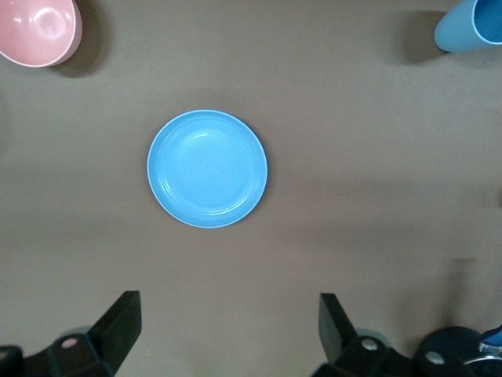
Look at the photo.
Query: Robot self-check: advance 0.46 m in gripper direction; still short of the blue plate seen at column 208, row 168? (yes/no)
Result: No
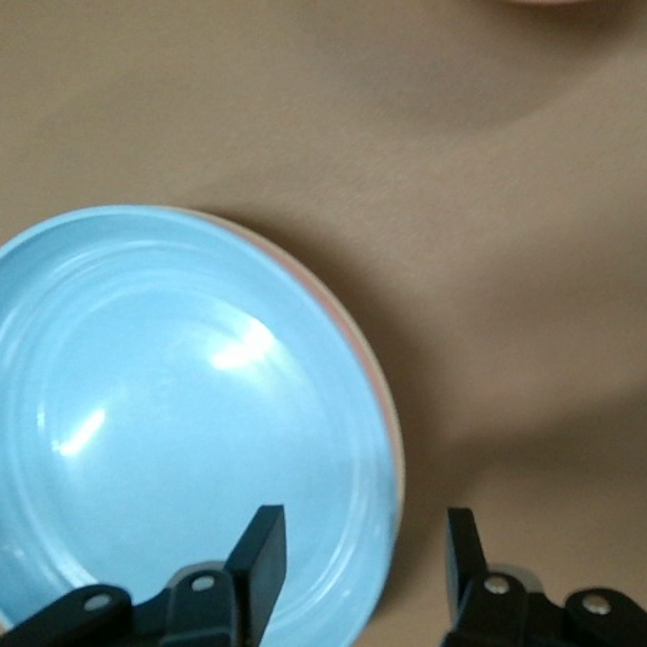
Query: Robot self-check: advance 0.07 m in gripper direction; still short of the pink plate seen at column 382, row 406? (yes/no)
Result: No
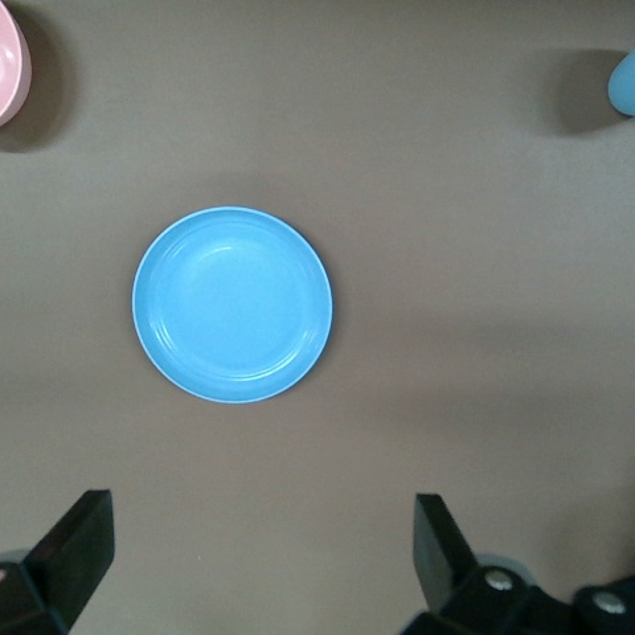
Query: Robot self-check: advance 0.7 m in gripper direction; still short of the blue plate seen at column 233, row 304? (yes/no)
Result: No
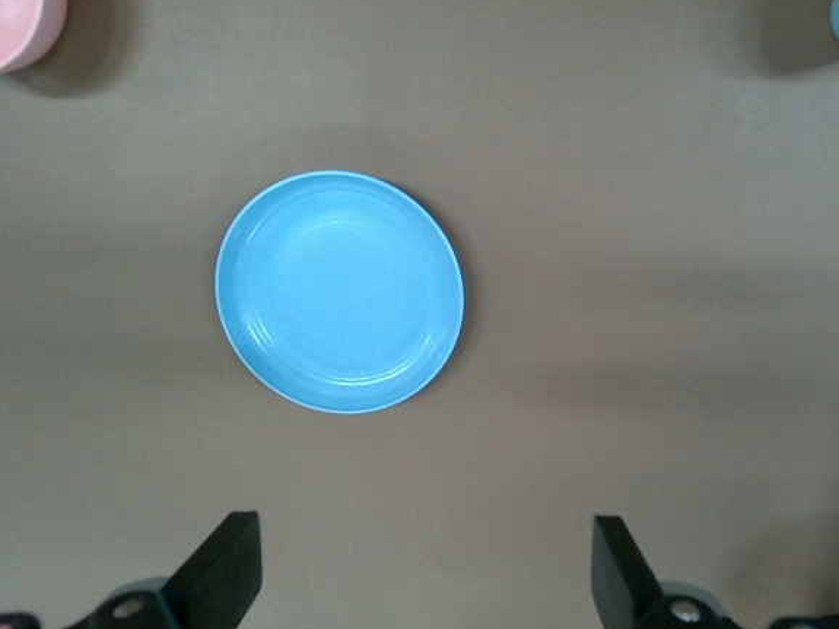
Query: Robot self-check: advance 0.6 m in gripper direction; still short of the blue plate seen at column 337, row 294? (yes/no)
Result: No
